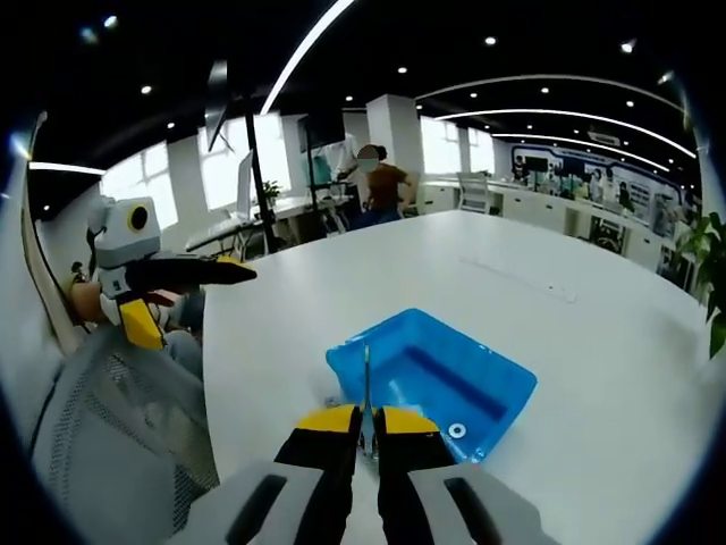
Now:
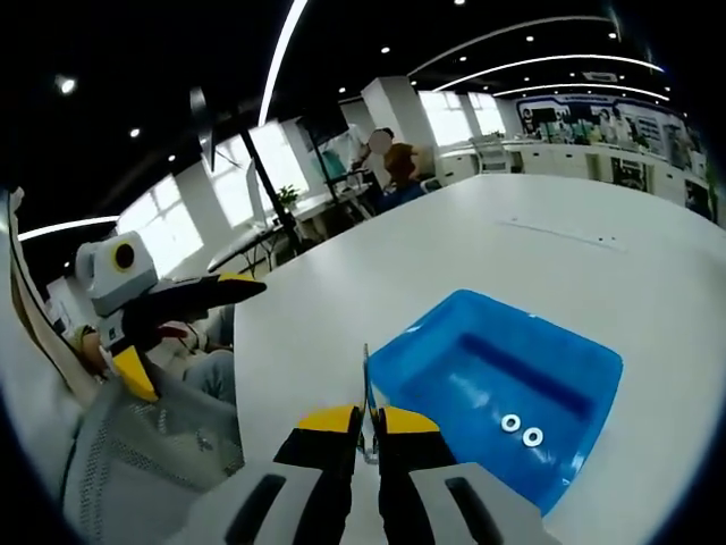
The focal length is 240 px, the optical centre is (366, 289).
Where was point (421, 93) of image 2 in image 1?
[423, 119]
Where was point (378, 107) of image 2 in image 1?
[378, 123]
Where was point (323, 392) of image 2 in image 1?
[285, 375]
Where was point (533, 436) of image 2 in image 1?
[457, 430]
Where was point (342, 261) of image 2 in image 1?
[314, 266]
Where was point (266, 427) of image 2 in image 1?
[230, 399]
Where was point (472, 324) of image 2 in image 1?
[417, 338]
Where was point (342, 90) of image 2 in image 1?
[349, 98]
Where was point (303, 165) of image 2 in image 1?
[291, 163]
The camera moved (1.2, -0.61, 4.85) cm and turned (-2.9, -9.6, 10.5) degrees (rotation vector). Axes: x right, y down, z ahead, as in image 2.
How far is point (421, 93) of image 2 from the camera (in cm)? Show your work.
Same point in image 1: (423, 119)
Lens distortion: too large to triangulate
Depth by eye ~ 352.3 cm
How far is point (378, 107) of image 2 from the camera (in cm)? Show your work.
Same point in image 1: (378, 123)
Lens distortion: too large to triangulate
Depth by eye ~ 309.1 cm
